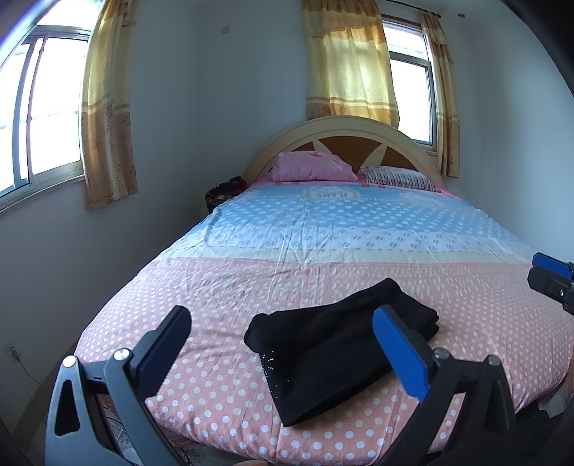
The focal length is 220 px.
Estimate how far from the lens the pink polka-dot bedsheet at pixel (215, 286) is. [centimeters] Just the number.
45.0

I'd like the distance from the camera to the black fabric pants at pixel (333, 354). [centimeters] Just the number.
26.0

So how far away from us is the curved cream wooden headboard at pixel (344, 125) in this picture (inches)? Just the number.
64.7

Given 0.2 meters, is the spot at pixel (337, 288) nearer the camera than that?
No

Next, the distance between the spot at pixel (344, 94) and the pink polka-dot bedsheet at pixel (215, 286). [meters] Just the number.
1.933

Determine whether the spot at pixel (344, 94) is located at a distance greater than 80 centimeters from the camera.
Yes

